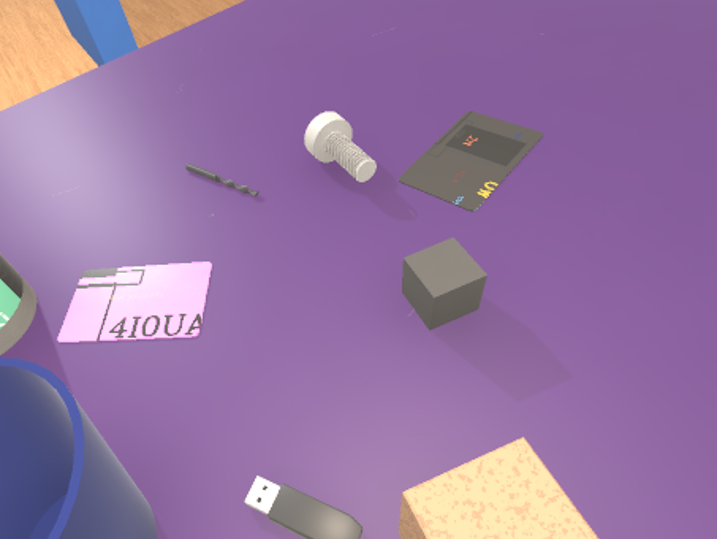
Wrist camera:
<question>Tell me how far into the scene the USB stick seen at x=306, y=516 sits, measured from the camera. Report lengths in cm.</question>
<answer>Approximately 19.0cm.</answer>
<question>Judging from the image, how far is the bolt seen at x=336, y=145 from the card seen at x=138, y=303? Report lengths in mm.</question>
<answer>Estimated: 159mm.</answer>
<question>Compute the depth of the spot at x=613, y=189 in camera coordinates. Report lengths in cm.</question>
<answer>Maybe 31.3cm.</answer>
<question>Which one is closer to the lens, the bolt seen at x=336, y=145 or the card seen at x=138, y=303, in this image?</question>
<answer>The card sits closer.</answer>
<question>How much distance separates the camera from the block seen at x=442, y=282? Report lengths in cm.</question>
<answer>Its depth is about 23.9cm.</answer>
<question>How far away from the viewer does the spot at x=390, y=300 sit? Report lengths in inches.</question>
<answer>It's about 10.5in away.</answer>
